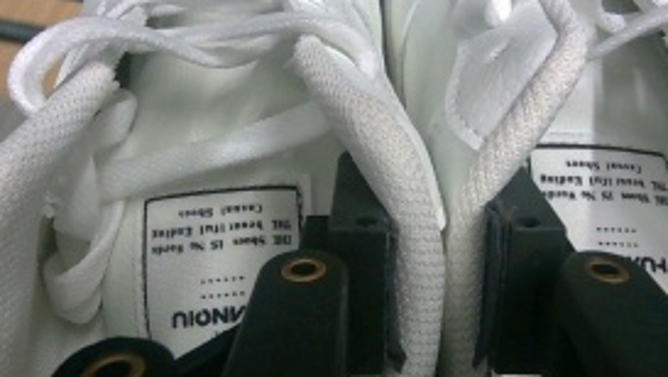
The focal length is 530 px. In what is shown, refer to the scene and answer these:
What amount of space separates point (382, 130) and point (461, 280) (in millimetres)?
28

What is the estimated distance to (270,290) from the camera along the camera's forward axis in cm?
7.0

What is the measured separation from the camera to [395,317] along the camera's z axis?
3.29 inches

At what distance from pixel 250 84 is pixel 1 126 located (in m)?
0.36

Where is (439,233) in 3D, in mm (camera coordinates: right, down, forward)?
(17, 7, 85)

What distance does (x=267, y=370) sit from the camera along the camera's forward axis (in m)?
0.06

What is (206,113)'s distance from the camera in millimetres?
148

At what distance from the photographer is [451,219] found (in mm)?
88

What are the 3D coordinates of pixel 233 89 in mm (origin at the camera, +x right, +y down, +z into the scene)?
(-28, -28, 151)

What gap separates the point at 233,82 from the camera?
0.15 m

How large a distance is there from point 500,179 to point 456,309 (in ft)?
0.07

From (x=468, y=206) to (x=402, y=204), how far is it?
0.44 inches

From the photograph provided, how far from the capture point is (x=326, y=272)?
73mm

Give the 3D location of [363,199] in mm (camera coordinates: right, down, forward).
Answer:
(5, 2, 89)

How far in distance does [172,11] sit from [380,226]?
0.11 metres

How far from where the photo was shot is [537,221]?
0.260 ft

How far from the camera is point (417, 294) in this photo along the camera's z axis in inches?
3.27
